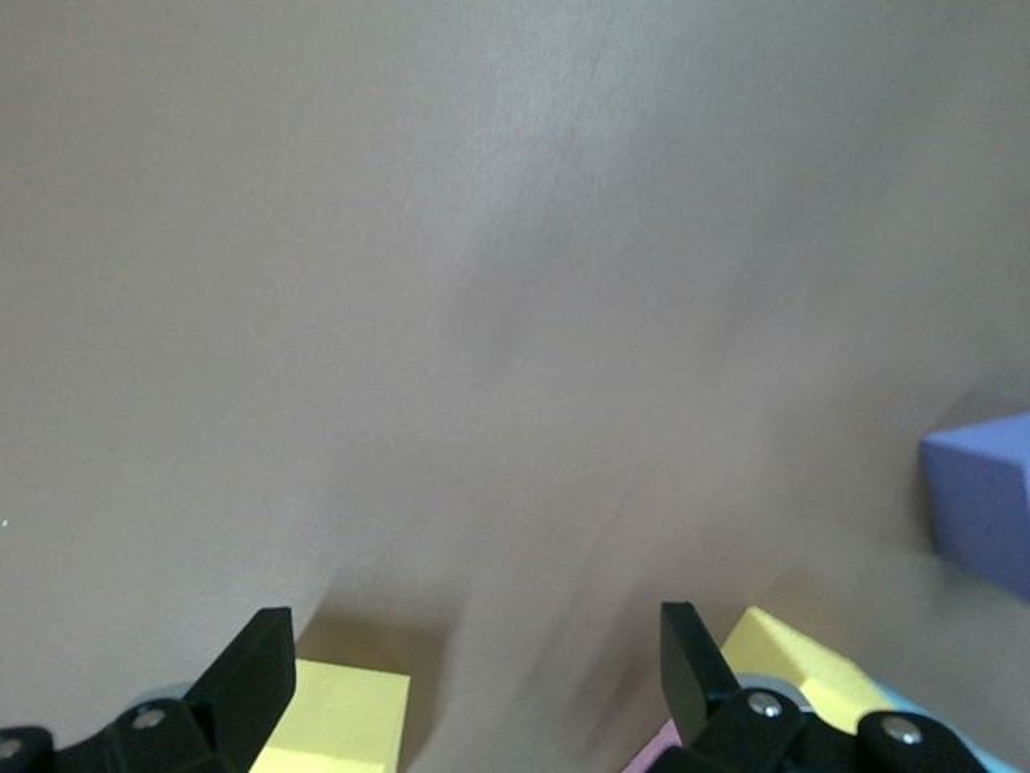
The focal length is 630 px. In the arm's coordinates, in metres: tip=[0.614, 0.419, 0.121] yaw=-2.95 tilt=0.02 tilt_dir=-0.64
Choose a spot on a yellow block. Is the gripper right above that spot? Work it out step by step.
Yellow block: pixel (341, 725)
Where the gripper would land: (496, 492)
Offset right in the image ≈ -0.063 m
Offset up in the image ≈ -0.085 m
Image right, in the arm's axes = (cos(yaw), sin(yaw)) = (cos(-2.95), sin(-2.95)) = (-0.982, -0.190)
Image up, in the arm's axes = (-sin(yaw), cos(yaw)) = (0.190, -0.982)
Move = offset right × image right + offset up × image up = -0.063 × (-0.982, -0.190) + (-0.085) × (0.190, -0.982) = (0.046, 0.095) m
Goal = tip + move = (0.614, 0.419) + (0.046, 0.095) = (0.660, 0.514) m
Distance to move = √(0.046² + 0.095²) = 0.106 m
Lined up (within 0.02 m)? 0.106 ≥ 0.02, so no
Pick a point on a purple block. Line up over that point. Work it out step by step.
Purple block: pixel (977, 466)
Where the gripper would land: (496, 492)
Offset right in the image ≈ 0.200 m
Offset up in the image ≈ 0.017 m
Image right, in the arm's axes = (cos(yaw), sin(yaw)) = (cos(-2.95), sin(-2.95)) = (-0.982, -0.190)
Image up, in the arm's axes = (-sin(yaw), cos(yaw)) = (0.190, -0.982)
Move = offset right × image right + offset up × image up = 0.200 × (-0.982, -0.190) + 0.017 × (0.190, -0.982) = (-0.193, -0.055) m
Goal = tip + move = (0.614, 0.419) + (-0.193, -0.055) = (0.421, 0.364) m
Distance to move = √((-0.193)² + (-0.055)²) = 0.201 m
Lined up already (within 0.02 m)? 0.201 ≥ 0.02, so no
